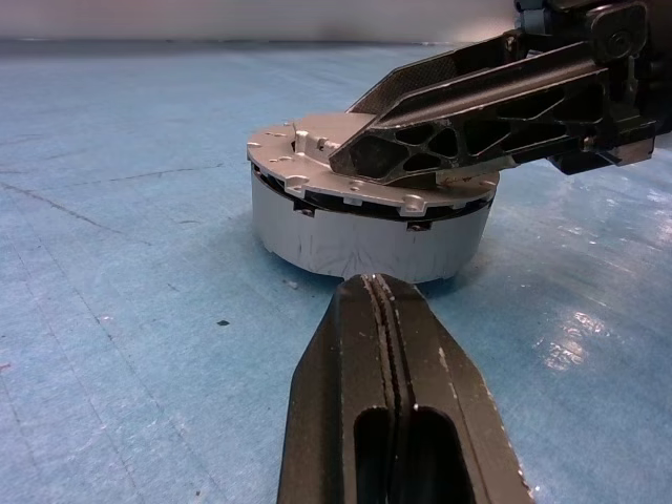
Depth-wise, of the motor housing at 366,237 and point 55,190, the nearer is the motor housing at 366,237.
The camera depth at point 292,150 is 0.15 metres.
Relative to the camera, point 407,255 sits at a depth of 0.14 metres.
Of point 302,362 and point 101,236, the shallower in depth is point 302,362.
Of point 421,105 and point 326,71, the one sitting further away is point 326,71.
The estimated distance from the motor housing at 366,237 to point 421,105 is 0.04 metres.
